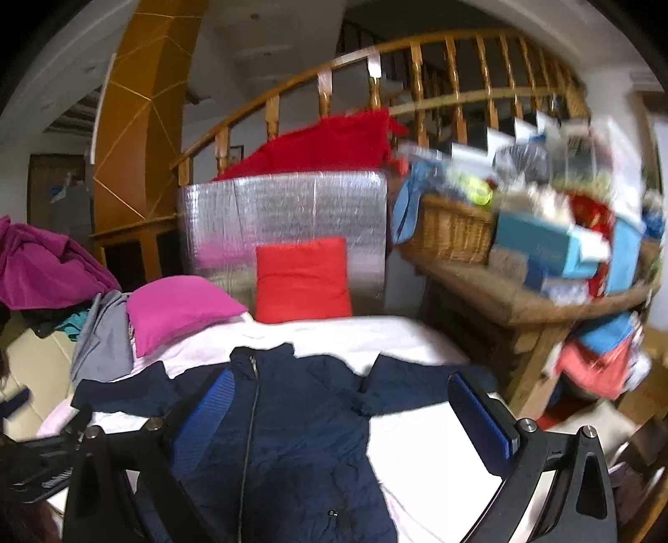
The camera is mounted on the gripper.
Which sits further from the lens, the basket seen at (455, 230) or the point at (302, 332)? The point at (302, 332) is further away.
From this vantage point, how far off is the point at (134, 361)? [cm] Close to 68.1 cm.
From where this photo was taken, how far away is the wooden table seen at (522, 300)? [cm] 49.9 cm from the camera.
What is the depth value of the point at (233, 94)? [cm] I'd estimate 299.9 cm.
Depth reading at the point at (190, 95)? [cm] Estimated at 265.1 cm.
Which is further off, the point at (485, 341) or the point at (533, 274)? The point at (485, 341) is the farther one.
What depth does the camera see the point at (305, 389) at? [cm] Somewhere near 58.4 cm.
